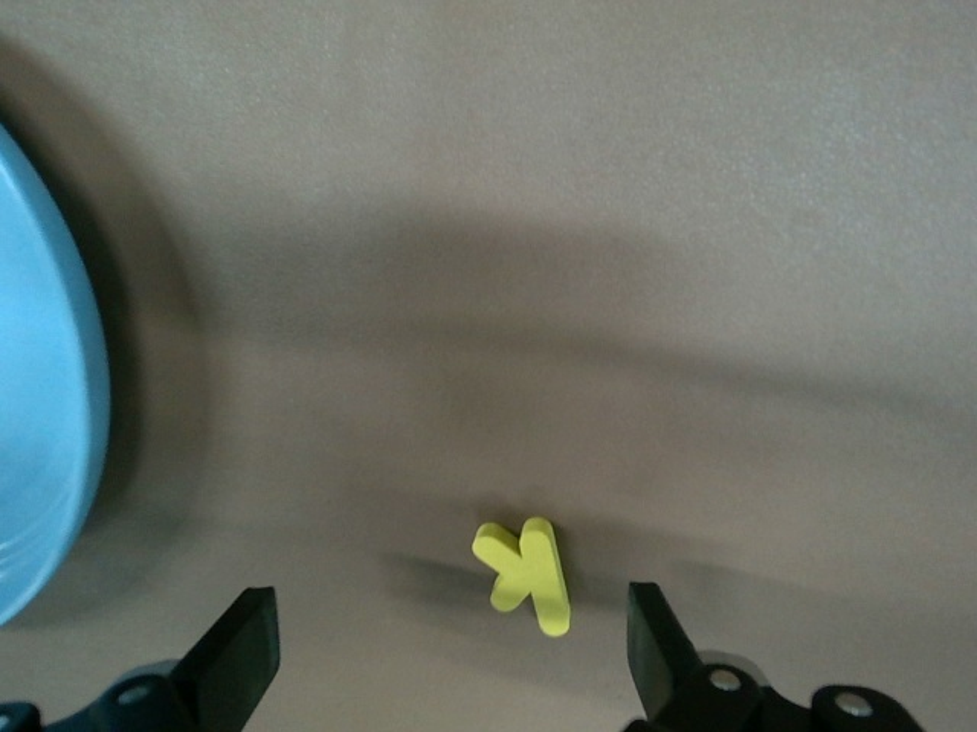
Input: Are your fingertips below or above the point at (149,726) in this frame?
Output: above
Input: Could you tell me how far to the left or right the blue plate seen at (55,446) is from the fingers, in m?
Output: 0.121 m left
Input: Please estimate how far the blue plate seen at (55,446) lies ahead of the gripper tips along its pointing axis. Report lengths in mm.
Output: 15 mm
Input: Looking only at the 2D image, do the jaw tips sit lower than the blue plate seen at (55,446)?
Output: yes
